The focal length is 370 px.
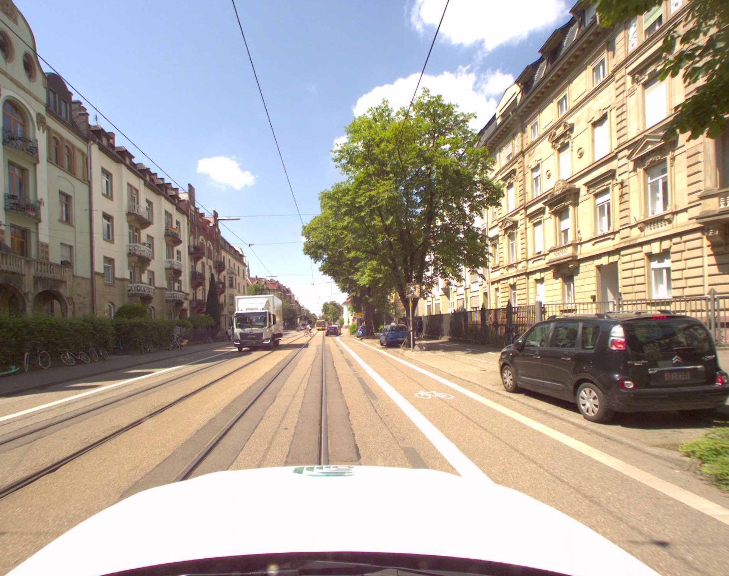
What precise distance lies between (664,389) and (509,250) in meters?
27.2

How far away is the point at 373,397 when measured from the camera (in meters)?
7.57

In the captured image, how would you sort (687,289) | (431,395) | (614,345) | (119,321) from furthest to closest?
1. (119,321)
2. (687,289)
3. (431,395)
4. (614,345)

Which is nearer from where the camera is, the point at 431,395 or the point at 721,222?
the point at 431,395

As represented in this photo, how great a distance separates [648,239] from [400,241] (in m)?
11.0

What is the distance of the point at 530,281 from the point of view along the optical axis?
2868 cm

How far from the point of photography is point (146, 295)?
103ft

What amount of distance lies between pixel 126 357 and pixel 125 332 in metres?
2.35

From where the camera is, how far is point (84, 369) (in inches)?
521

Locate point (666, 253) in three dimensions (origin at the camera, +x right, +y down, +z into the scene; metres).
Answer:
(12.84, -1.34, 18.22)

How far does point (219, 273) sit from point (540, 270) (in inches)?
1926

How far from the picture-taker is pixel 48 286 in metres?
18.6

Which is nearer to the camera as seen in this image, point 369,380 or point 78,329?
point 369,380

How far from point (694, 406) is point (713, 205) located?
43.7ft

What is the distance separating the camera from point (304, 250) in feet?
124

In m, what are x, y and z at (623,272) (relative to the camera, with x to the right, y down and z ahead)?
(12.41, -0.63, 20.24)

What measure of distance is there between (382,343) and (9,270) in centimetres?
2174

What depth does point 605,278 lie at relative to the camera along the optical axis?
877 inches

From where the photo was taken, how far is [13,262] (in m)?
16.5

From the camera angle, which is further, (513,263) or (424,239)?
(513,263)

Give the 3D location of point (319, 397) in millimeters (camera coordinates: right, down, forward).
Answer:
(-973, 2247, 7566)

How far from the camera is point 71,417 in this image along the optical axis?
19.0ft

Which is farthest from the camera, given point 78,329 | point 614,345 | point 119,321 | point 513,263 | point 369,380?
point 513,263
